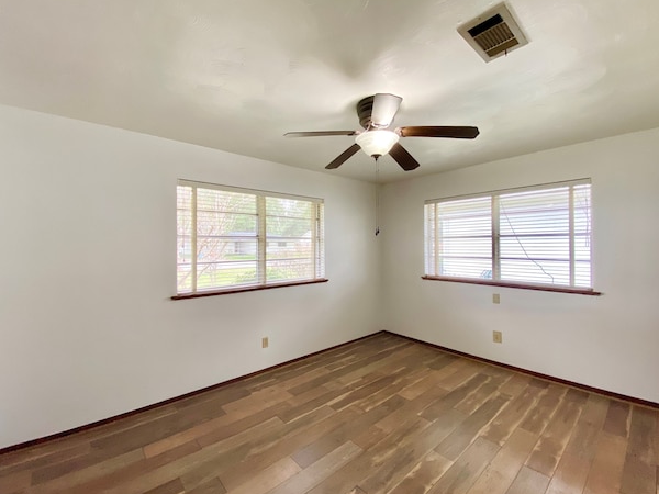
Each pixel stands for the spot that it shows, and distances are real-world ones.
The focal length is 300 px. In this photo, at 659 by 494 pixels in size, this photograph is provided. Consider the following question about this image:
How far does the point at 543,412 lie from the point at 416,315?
1.86m

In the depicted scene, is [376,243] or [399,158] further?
[376,243]

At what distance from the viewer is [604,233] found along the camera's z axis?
2.68 m

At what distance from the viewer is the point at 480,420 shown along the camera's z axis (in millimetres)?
2371

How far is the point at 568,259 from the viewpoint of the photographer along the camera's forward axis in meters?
2.92

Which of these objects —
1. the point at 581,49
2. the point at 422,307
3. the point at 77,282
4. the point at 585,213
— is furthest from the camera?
the point at 422,307

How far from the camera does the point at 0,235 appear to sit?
2021mm

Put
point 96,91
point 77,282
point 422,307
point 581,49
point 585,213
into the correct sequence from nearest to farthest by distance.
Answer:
point 581,49, point 96,91, point 77,282, point 585,213, point 422,307

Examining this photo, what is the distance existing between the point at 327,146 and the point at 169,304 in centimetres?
204

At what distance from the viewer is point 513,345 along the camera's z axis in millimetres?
3265

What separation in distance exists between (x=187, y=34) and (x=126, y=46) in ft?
1.10

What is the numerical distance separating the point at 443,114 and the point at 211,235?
232 cm

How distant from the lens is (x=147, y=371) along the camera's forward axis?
258 centimetres

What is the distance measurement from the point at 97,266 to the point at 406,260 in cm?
353

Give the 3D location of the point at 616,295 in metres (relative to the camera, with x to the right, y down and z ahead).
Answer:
(2.58, 0.44, 2.63)

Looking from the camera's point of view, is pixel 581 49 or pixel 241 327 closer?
pixel 581 49

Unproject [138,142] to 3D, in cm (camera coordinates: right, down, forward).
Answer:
(-160, -88, 250)

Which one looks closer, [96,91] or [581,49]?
[581,49]

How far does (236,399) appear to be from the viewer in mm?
2751

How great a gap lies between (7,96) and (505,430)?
4.11 meters

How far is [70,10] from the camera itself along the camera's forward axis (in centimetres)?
119

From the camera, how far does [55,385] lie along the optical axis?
2.20m

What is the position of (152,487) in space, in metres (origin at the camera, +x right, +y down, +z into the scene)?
(-1.03, 1.40, 1.76)
